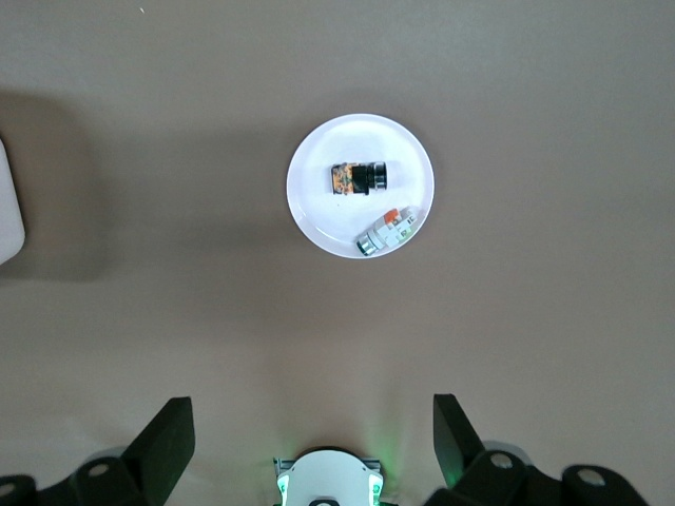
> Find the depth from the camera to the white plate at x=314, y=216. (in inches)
21.3 inches
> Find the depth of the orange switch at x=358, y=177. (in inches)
19.5 inches
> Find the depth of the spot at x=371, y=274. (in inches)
22.7 inches
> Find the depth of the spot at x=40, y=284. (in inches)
23.6 inches
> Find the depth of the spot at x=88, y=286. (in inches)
23.5 inches
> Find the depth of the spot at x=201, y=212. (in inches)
21.6 inches
